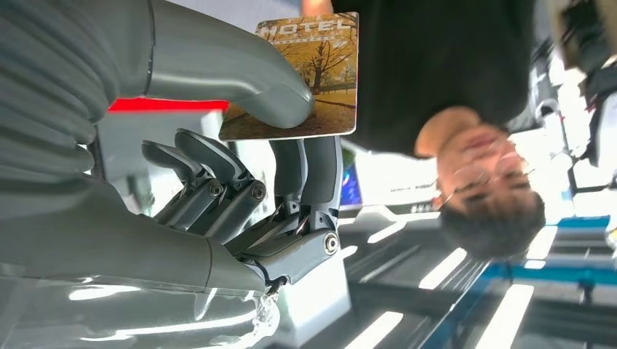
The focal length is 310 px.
Q: Guess how far the surface at 463,81 is from the lens.
A: 139cm
B: 65cm
C: 14cm
D: 31cm
A: B
Q: I want to know how far the surface at 551,56 is from the camera.
A: 178cm
B: 554cm
C: 978cm
D: 314cm
A: A
Q: what is distance between the surface at 551,56 and the surface at 463,81
A: 44cm
B: 164cm
C: 85cm
A: B
